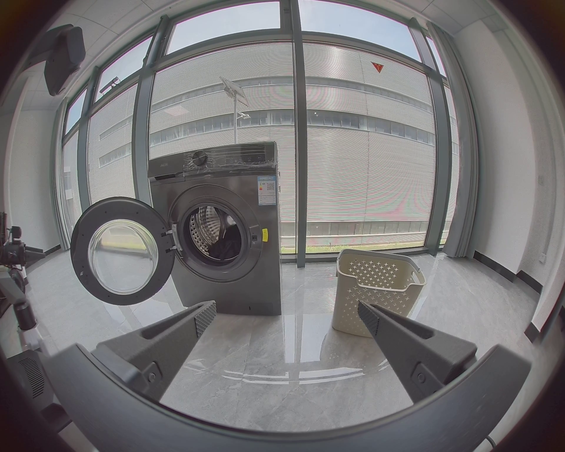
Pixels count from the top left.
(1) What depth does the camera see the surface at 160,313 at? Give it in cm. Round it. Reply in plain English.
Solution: The camera sees the surface at 160,313 at a depth of 68cm.
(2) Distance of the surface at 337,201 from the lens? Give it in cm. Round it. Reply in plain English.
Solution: The depth of the surface at 337,201 is 118cm.
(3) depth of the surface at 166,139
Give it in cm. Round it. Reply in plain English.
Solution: The distance from the camera to the surface at 166,139 is 106cm.
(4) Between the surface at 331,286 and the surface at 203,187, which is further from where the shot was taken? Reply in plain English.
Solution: Given the surface at 203,187 and the surface at 331,286, the farther one from the lens is the surface at 331,286.
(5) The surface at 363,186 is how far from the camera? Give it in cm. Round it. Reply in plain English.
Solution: The estimated depth of the surface at 363,186 from the camera is 114cm.
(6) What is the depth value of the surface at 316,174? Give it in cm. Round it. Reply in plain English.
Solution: The depth of the surface at 316,174 is 111cm.
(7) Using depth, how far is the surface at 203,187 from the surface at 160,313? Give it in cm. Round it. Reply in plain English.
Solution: The direct distance between the surface at 203,187 and the surface at 160,313 works out to 80cm.
